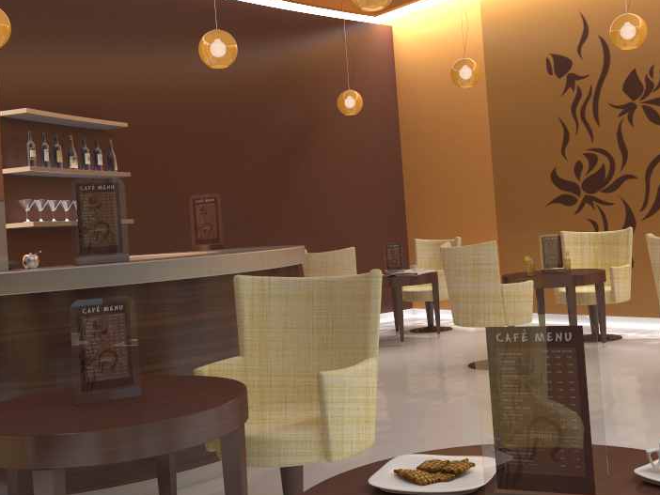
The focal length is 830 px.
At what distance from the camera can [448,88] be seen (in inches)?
396

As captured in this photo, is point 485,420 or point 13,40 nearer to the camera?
point 485,420

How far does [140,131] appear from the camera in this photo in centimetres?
801

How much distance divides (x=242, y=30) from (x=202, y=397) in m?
7.12

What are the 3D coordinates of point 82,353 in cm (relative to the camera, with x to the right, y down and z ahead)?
(-80, 34, 274)

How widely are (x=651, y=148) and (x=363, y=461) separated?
17.0 ft

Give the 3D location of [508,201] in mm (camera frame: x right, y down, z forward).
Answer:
(2038, -526, 9457)

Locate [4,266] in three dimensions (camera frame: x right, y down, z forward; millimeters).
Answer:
(-1538, 87, 4003)

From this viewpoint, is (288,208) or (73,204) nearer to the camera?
(73,204)

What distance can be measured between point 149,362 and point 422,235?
274 inches

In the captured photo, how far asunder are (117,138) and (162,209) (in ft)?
2.78

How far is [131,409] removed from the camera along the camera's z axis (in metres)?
2.58

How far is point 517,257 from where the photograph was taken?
30.9 ft

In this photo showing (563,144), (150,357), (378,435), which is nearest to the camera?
(150,357)

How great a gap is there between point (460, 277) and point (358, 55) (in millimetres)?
4729

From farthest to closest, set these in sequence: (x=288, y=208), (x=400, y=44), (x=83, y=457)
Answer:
(x=400, y=44) → (x=288, y=208) → (x=83, y=457)

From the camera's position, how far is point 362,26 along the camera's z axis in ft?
34.2

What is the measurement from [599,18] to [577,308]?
119 inches

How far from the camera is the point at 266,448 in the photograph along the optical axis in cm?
303

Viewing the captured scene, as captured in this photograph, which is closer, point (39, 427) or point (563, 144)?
point (39, 427)

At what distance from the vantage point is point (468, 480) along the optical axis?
158 cm

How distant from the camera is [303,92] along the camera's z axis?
385 inches

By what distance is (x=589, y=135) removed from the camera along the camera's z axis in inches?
336
